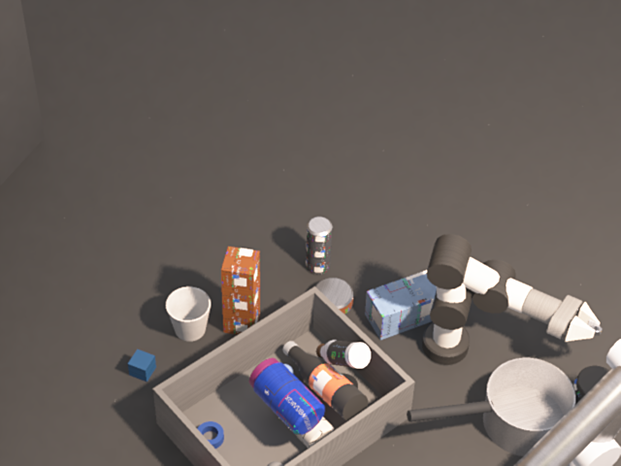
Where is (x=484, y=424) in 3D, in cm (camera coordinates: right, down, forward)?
(34.3, 37.7, 277.3)

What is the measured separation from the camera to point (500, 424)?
8.847 ft

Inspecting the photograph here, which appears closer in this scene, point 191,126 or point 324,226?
point 324,226

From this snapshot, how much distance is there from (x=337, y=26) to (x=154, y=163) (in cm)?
64.7

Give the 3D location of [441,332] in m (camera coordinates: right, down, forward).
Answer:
(0.264, 0.200, 2.828)

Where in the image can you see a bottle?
[344, 353]

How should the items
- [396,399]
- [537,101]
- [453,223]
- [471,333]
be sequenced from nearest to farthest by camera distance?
[396,399], [471,333], [453,223], [537,101]

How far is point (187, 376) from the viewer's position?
8.893 feet

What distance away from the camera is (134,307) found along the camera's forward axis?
295.7 centimetres

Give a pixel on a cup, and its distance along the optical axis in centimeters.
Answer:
(188, 313), 293.0 centimeters

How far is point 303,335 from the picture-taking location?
9.557 ft

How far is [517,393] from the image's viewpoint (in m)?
2.827

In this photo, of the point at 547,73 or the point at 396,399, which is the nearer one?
the point at 396,399

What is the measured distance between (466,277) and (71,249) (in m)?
0.891

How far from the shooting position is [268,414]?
278.4 centimetres

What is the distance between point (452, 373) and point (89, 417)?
28.85 inches

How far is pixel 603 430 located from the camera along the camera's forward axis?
250.3 cm

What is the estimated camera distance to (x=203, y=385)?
277.3 centimetres

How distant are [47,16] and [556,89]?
1.286 m
